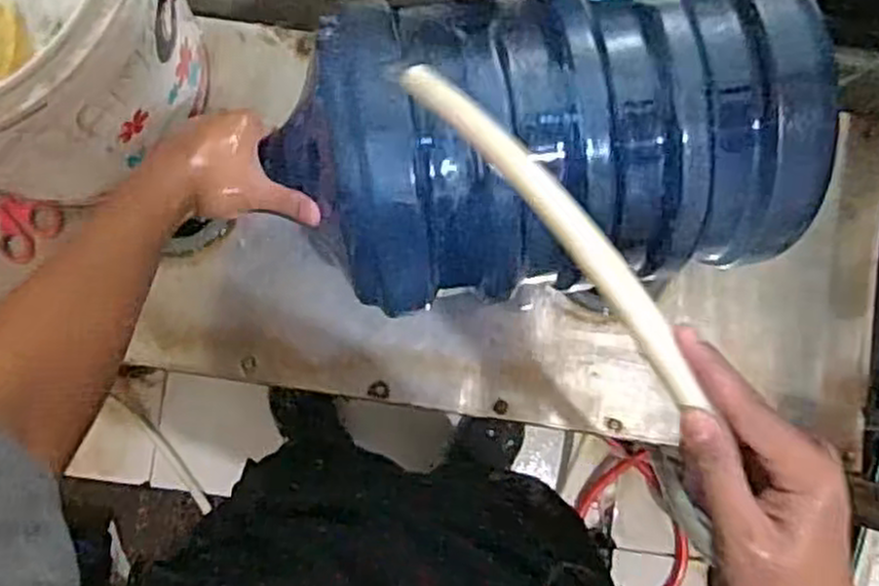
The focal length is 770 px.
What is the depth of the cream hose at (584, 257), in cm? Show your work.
Opposite edges: (415, 65), (714, 411)
True size: about 25.4 cm
Apparent size = sqrt((714 - 415)^2 + (411 - 65)^2) = 457 px
Depth = focal length * true size / apparent size = 770 * 25.4 / 457 = 42.8 cm
